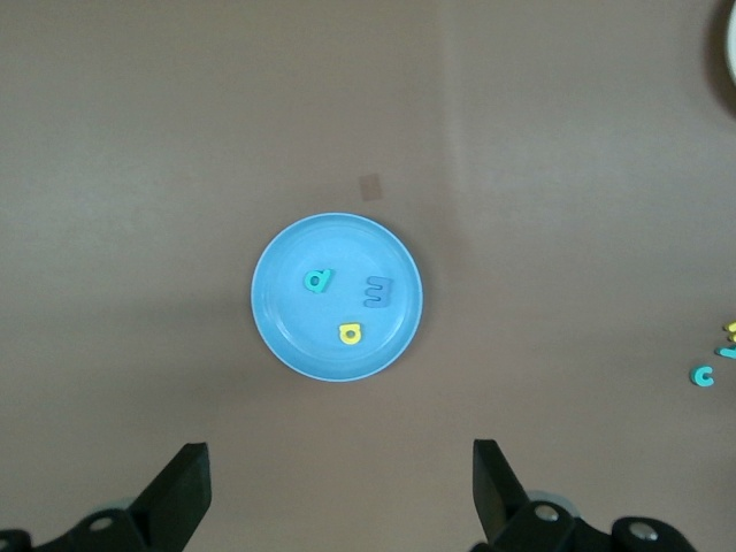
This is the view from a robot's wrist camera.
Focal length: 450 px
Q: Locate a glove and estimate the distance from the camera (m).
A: This photo doesn't show any glove.
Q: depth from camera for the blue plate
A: I'd say 0.539 m.
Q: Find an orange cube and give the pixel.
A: I don't see an orange cube.
